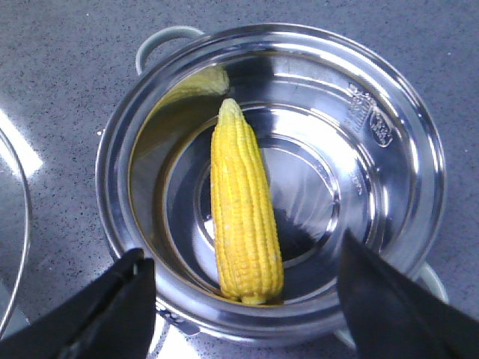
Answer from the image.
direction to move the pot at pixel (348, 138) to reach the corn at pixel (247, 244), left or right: left
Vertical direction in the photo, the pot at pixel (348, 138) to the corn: down.
